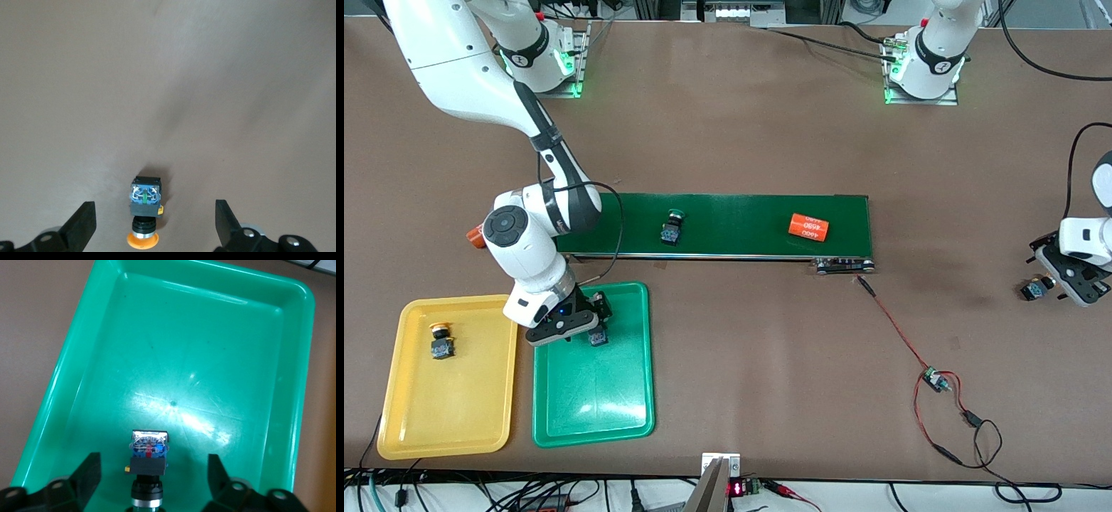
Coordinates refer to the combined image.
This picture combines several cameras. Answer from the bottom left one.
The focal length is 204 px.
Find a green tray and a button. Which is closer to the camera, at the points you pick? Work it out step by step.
Green tray: at (210, 354), depth ≈ 23.6 cm
Button: at (149, 455), depth ≈ 18.7 cm
Comparison: 18.7 < 23.6
Closer: button
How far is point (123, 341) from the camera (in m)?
0.238
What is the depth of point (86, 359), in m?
0.229
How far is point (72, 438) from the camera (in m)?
0.214
